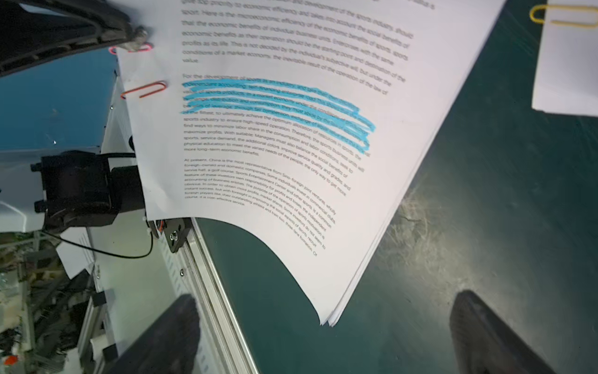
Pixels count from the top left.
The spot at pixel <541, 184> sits 15.7 cm from the camera.
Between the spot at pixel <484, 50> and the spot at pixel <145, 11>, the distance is 18.3 cm.
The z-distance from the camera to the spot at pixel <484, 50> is 16.3 cm.
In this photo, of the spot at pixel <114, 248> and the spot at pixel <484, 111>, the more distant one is the spot at pixel <114, 248>.
